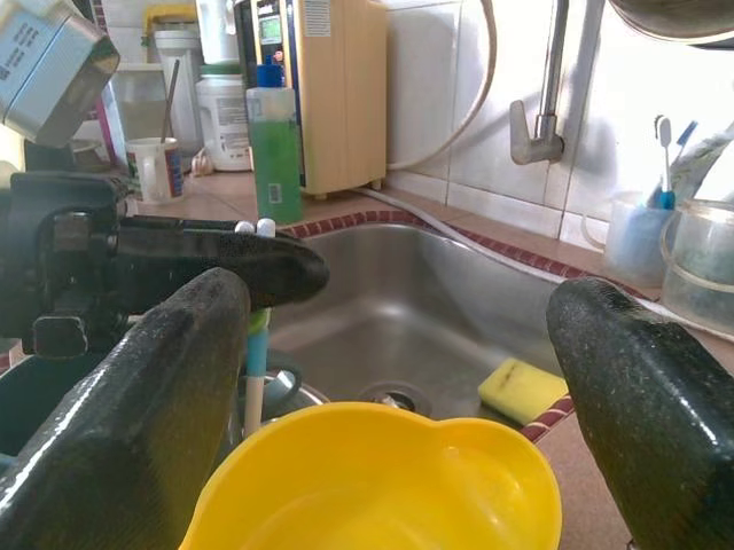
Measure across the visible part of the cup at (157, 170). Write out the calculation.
Real size ~ 7.2 cm
Edges: (130, 174), (180, 167)
Size in the image = sqrt((180 - 130)**2 + (174 - 167)**2) = 50 px
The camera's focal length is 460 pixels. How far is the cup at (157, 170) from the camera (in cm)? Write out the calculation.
Depth = focal length * real size / size in the image = 460 * 7.2 / 50 = 66.2 cm
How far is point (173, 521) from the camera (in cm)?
6.5
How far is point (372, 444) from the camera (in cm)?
16.1
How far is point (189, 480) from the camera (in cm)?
6.9
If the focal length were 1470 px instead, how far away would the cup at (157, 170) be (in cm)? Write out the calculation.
Depth = focal length * real size / size in the image = 1470 * 7.2 / 50 = 211.7 cm
